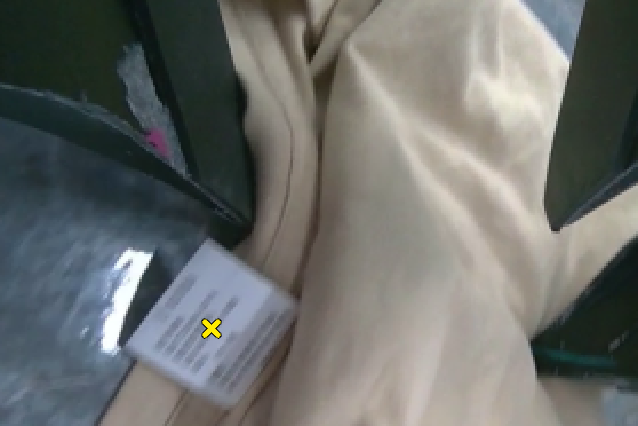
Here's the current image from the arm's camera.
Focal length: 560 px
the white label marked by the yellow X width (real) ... 29 mm
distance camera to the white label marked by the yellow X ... 131 mm
